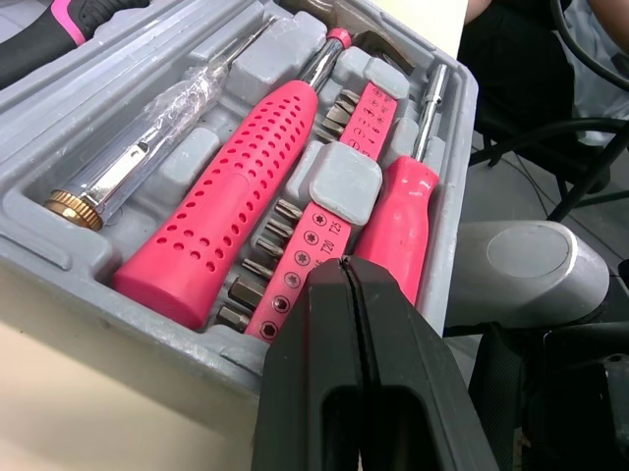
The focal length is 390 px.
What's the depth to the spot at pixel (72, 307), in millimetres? The camera is 87 millimetres from the spot at pixel (72, 307).
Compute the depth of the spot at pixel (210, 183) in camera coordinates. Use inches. I'd estimate 4.3 inches.
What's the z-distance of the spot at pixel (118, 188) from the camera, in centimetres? Its depth is about 10.2 centimetres.
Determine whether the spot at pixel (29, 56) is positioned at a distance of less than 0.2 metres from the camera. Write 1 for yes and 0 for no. 1
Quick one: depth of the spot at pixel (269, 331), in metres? Roughly 0.096 metres.
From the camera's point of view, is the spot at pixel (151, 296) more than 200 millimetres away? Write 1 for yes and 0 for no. 0
